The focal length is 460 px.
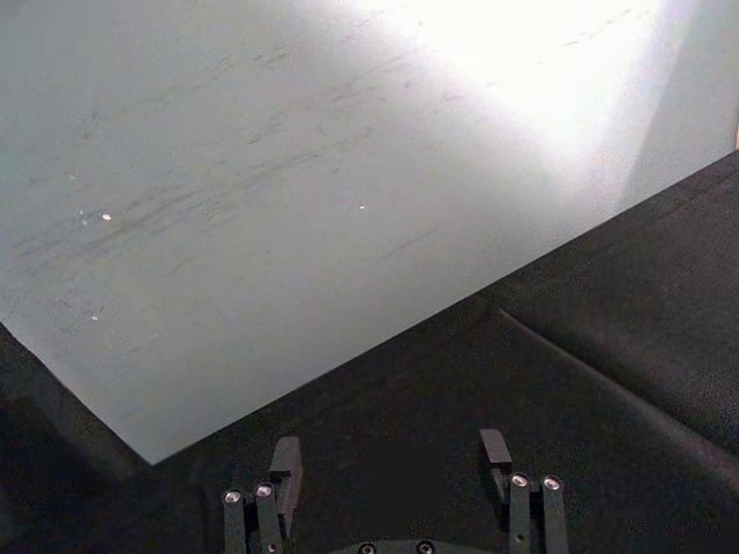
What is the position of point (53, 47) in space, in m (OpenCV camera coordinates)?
(-0.360, -0.252, 0.511)

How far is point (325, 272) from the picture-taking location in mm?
694

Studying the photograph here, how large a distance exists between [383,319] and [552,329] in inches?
16.64

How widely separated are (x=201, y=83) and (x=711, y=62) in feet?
2.899

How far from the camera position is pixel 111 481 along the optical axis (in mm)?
572

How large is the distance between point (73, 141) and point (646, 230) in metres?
0.636

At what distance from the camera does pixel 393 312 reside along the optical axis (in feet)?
2.483

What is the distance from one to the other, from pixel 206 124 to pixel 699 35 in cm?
84.7

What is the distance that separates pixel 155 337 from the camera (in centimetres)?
63.8

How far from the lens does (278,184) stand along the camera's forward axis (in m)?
0.632

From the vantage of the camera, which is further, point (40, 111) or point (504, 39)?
point (504, 39)

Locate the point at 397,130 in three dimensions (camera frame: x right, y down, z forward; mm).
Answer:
(39, -204, 666)

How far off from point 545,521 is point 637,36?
0.867 m

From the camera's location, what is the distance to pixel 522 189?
772 millimetres

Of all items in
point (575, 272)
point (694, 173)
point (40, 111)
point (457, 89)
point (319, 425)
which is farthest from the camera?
point (457, 89)

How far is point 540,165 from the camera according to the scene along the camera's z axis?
0.771m

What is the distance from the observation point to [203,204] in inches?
23.94

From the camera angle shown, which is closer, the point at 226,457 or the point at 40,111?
the point at 226,457

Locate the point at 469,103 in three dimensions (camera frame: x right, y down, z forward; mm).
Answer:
(149, -254, 691)

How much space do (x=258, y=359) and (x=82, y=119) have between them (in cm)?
39.5

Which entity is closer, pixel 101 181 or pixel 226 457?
pixel 226 457

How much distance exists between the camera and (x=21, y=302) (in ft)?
1.874

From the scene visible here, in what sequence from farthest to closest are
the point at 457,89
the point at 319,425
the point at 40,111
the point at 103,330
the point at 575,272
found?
the point at 457,89 > the point at 103,330 > the point at 40,111 > the point at 575,272 > the point at 319,425
